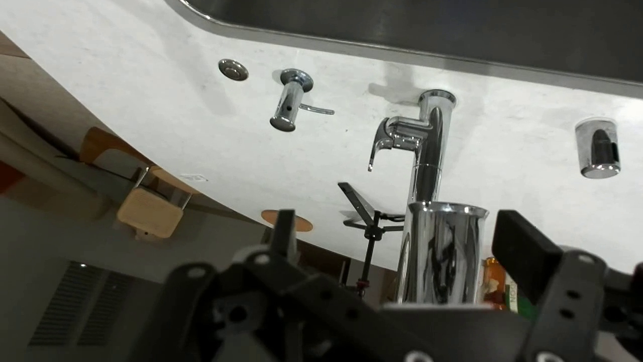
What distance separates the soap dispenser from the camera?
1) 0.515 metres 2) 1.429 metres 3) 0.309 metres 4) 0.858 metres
1)
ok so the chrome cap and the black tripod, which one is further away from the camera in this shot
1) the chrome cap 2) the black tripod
2)
